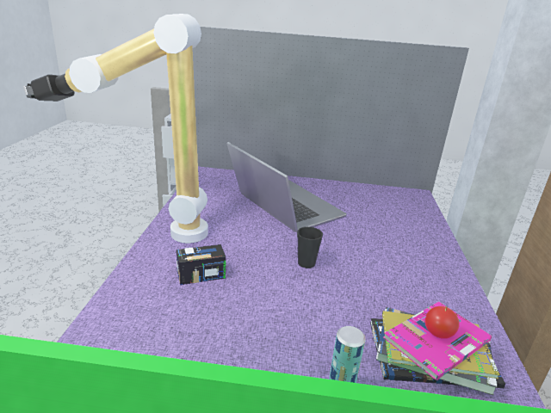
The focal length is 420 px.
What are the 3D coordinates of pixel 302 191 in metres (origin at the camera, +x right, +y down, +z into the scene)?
(0.105, -0.058, 1.627)

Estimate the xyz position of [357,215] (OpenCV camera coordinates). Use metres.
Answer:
(0.294, 0.032, 1.501)

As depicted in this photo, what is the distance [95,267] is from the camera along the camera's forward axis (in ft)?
7.492

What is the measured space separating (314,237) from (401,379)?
45.8 cm

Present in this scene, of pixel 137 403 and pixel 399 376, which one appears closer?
pixel 137 403

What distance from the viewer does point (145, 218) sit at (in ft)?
9.190

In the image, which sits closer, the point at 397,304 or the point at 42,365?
the point at 42,365

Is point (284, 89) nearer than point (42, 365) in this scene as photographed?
No

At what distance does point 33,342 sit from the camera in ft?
1.434

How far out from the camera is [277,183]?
4.251ft

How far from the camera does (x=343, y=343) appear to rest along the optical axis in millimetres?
758

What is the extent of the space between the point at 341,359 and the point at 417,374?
0.646 feet

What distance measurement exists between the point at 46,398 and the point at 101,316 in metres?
0.538

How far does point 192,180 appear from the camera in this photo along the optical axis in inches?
47.26

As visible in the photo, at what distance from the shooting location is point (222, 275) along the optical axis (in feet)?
3.653

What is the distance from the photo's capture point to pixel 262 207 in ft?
4.902

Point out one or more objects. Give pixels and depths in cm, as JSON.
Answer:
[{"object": "laptop", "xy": [277, 194], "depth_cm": 133.2}, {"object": "book", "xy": [434, 348], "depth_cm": 86.2}, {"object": "cup", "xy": [308, 246], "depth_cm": 114.5}, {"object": "box", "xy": [201, 264], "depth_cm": 107.5}]

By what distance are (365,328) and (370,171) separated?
2.916 ft
